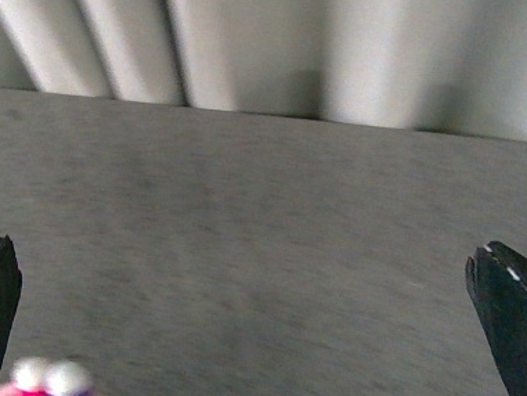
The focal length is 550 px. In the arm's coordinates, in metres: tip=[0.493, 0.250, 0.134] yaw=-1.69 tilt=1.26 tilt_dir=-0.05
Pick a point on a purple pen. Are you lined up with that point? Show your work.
Purple pen: at (68, 381)
Spot straight below the gripper: below the image
Error right in the image ≈ -0.073 m
Error up in the image ≈ 0.014 m
Image right, in the arm's axes = (cos(yaw), sin(yaw)) = (cos(-1.69), sin(-1.69)) = (-0.119, -0.993)
Image up, in the arm's axes = (-sin(yaw), cos(yaw)) = (0.993, -0.119)
Move = error right × image right + error up × image up = -0.073 × (-0.119, -0.993) + 0.014 × (0.993, -0.119) = (0.023, 0.071) m
Target = tip + move = (0.493, 0.250) + (0.023, 0.071) = (0.516, 0.321) m
Length of the move = √(0.023² + 0.071²) = 0.075 m
Lined up (within 0.02 m)? 0.075 ≥ 0.02, so no
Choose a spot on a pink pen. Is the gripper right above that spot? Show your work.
Pink pen: at (28, 374)
Spot straight below the gripper: below the image
Error right in the image ≈ -0.090 m
Error up in the image ≈ 0.017 m
Image right, in the arm's axes = (cos(yaw), sin(yaw)) = (cos(-1.69), sin(-1.69)) = (-0.119, -0.993)
Image up, in the arm's axes = (-sin(yaw), cos(yaw)) = (0.993, -0.119)
Move = error right × image right + error up × image up = -0.090 × (-0.119, -0.993) + 0.017 × (0.993, -0.119) = (0.028, 0.087) m
Target = tip + move = (0.493, 0.250) + (0.028, 0.087) = (0.521, 0.337) m
Length of the move = √(0.028² + 0.087²) = 0.091 m
Lined up (within 0.02 m)? 0.091 ≥ 0.02, so no
